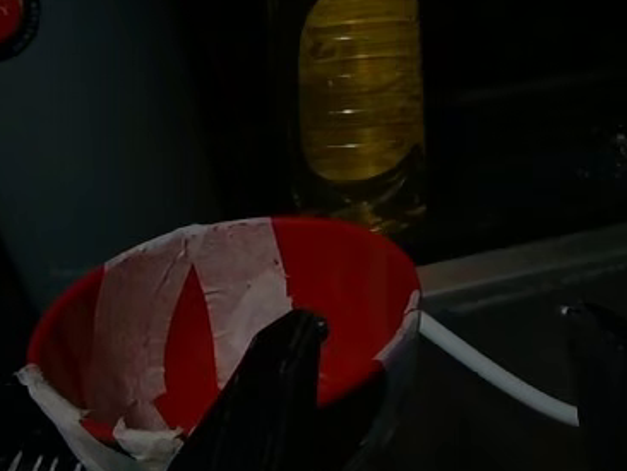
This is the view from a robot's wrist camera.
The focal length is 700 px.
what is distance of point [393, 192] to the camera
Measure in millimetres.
428 mm.
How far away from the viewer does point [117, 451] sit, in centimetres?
18.6 cm.
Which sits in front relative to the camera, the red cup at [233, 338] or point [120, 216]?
The red cup at [233, 338].
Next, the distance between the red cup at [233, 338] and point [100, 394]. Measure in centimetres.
6.2 cm.
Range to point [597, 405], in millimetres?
92 mm.
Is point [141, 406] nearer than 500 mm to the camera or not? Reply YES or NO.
YES.
